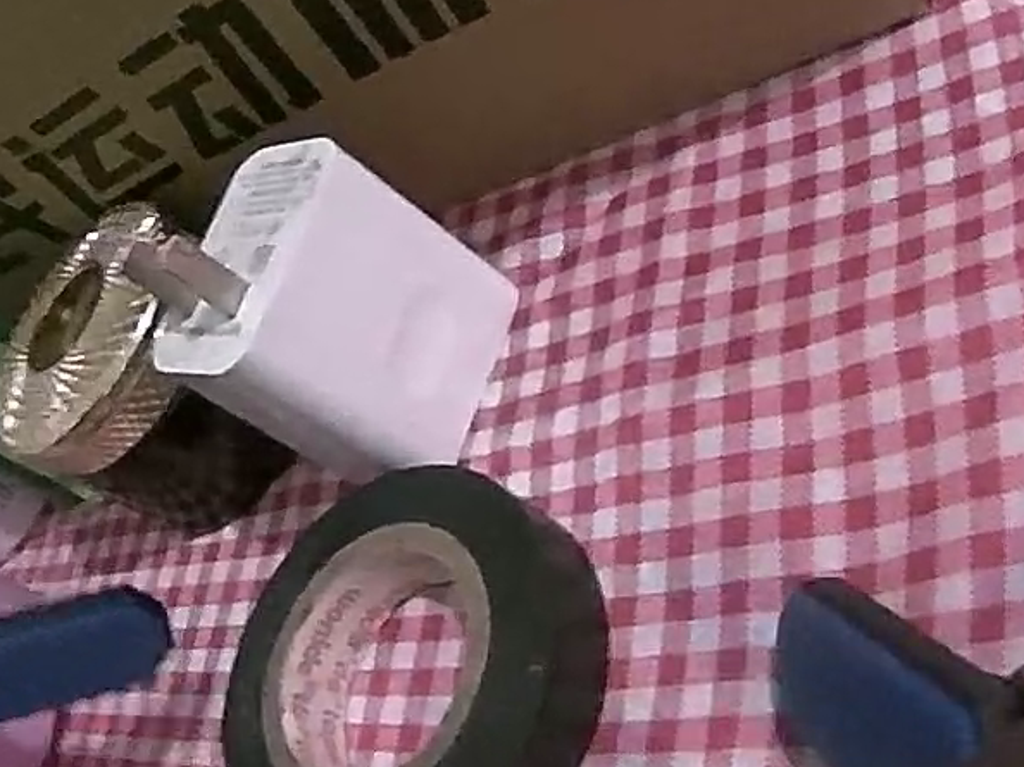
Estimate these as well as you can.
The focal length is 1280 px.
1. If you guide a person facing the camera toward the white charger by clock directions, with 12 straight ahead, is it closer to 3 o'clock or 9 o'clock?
3 o'clock
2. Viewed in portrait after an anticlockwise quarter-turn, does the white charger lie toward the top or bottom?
bottom
